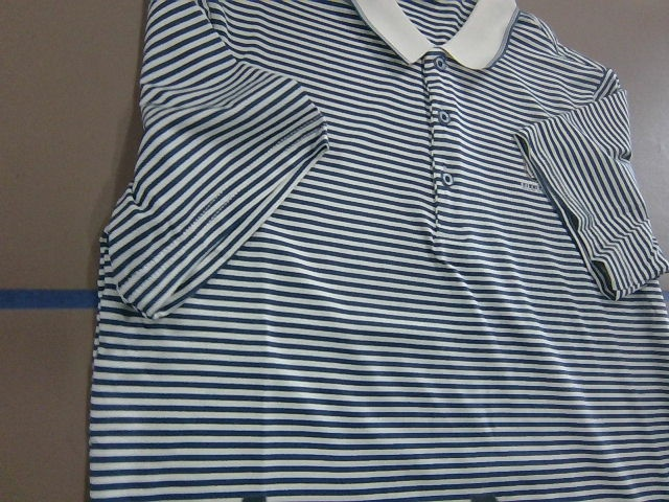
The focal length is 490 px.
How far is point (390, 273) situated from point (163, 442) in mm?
170

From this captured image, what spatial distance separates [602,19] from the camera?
509 millimetres

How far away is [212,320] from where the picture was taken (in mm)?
275

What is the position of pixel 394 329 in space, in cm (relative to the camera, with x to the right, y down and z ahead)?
(3.9, 5.0, 32.0)

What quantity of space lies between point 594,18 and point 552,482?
1.487ft

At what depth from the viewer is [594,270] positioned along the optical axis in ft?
1.34

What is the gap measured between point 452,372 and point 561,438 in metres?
0.10

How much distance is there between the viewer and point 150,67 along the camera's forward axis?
297 mm

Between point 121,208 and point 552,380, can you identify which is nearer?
point 121,208

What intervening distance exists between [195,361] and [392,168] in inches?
7.41

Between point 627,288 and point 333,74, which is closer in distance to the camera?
point 333,74

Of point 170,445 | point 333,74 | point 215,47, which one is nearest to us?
point 170,445

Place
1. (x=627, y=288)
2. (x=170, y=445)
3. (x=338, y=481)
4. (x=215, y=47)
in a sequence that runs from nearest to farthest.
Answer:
(x=170, y=445), (x=338, y=481), (x=215, y=47), (x=627, y=288)

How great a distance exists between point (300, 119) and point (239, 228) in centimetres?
8.5

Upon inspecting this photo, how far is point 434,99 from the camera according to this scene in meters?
0.37

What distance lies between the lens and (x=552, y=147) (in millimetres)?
424

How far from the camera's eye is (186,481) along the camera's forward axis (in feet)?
0.82

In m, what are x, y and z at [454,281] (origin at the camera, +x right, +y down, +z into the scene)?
(0.085, 0.020, 0.347)

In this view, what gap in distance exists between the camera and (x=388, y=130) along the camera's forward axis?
1.175ft

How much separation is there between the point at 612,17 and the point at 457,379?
44.2cm

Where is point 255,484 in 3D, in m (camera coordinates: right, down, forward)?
(-0.043, 0.125, 0.263)

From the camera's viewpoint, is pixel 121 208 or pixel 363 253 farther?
pixel 363 253

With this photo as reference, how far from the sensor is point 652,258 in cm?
41.9
